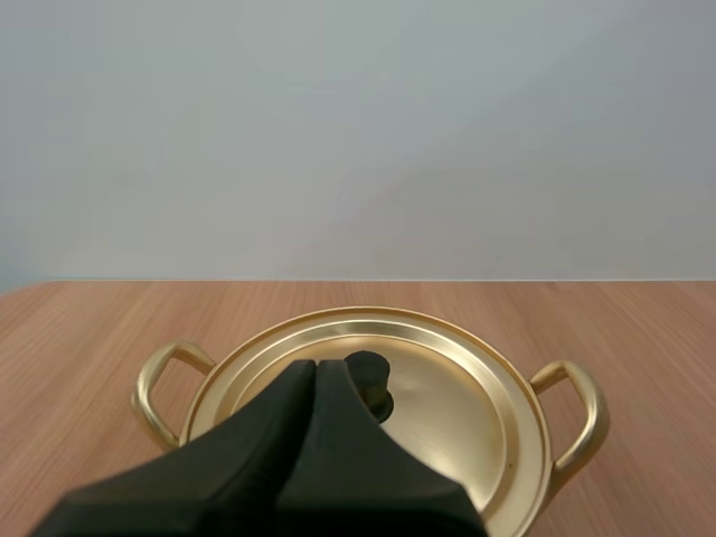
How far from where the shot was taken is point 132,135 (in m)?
0.369

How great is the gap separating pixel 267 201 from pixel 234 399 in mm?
222

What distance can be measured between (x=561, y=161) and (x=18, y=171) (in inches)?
19.07

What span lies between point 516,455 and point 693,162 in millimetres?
356

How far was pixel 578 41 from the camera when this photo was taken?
0.339 metres

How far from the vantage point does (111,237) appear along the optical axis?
41.9cm

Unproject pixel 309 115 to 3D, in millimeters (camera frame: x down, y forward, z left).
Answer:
(-127, 364, 47)

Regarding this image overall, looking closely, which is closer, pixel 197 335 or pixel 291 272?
pixel 197 335

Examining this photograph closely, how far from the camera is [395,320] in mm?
270

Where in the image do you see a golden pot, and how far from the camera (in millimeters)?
(448,408), 218 millimeters

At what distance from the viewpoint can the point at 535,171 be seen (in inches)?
15.45

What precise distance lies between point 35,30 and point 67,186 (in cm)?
12.5

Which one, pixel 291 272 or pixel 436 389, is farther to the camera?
pixel 291 272

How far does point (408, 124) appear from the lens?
369 millimetres

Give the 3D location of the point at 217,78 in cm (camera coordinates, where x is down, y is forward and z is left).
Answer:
(-15.1, 34.7, 11.9)

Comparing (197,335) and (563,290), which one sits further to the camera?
(563,290)

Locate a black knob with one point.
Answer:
[369, 382]

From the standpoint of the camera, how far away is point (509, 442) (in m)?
0.192

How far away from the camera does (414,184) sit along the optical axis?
15.60 inches
